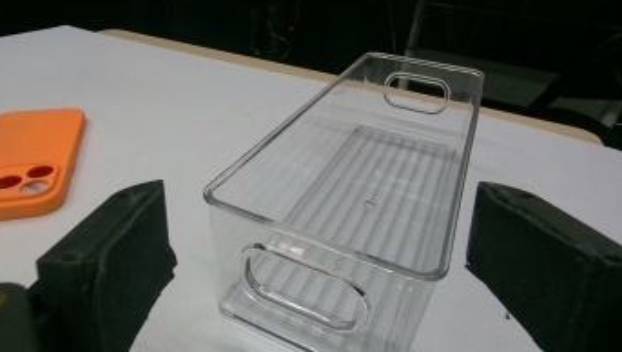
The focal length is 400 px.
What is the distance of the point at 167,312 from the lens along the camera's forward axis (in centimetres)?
19.7

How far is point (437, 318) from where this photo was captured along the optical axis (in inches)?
8.33

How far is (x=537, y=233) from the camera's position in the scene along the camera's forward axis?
0.076 m

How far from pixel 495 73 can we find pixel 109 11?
59.43 inches

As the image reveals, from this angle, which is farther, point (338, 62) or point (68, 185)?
point (338, 62)

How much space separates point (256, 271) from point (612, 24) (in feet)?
6.025

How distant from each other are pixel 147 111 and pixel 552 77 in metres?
1.655

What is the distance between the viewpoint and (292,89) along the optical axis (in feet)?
1.551

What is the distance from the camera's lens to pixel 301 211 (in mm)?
276

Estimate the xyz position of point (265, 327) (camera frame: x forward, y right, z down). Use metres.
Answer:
(0.193, -0.022, 0.075)

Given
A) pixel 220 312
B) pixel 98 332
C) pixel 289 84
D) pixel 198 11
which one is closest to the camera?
pixel 98 332

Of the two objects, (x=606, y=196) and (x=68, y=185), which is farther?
(x=606, y=196)

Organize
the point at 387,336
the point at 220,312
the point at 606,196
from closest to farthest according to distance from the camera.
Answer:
the point at 387,336 → the point at 220,312 → the point at 606,196

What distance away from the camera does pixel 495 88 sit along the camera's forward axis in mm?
1636

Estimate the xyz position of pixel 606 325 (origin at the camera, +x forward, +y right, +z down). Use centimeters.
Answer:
(6.5, 4.7, 2.4)

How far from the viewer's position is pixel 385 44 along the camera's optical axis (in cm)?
183.8

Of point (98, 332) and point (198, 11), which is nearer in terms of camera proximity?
point (98, 332)

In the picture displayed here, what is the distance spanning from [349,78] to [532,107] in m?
0.545

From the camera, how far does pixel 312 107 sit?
249mm

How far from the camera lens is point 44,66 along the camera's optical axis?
47.1 cm

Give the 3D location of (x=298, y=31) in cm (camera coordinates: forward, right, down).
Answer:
(209.0, -6.9, -76.5)

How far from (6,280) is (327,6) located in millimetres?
1957
